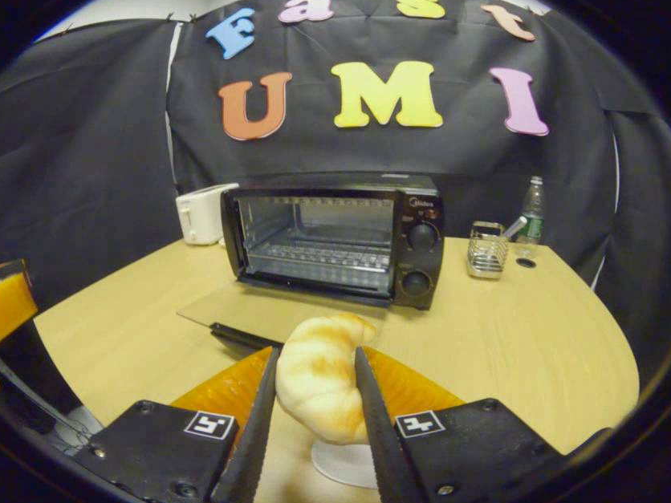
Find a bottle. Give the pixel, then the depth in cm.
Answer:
(530,208), 50.2 cm

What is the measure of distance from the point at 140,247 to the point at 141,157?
445mm

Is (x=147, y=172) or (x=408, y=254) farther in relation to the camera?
(x=147, y=172)

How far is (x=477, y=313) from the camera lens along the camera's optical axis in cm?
38.4

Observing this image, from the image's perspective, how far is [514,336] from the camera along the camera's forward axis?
1.026 ft

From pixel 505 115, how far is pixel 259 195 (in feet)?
2.660

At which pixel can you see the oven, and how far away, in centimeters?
(334, 233), 64.6 centimeters

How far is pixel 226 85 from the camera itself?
79.5cm

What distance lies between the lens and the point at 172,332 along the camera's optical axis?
37.1cm

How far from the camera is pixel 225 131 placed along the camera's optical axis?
35.06 inches

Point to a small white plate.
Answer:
(345, 462)

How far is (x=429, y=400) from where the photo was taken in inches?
3.31

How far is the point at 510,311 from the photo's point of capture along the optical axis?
1.229 feet

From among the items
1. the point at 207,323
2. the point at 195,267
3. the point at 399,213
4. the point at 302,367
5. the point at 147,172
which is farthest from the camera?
the point at 147,172

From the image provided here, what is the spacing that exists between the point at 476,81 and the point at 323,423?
0.995 m

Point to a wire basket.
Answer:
(487,249)

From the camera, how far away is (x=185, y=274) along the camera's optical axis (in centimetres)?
60.8

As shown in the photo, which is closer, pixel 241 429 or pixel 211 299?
pixel 241 429

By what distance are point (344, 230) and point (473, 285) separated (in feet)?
1.121

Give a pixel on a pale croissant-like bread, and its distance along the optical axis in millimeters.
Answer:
[320, 377], 112 millimeters

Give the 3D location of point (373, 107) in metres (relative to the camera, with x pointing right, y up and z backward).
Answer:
(0.136, 0.536, -0.725)

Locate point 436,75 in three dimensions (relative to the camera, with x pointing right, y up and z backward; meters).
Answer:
(0.351, 0.658, -0.614)
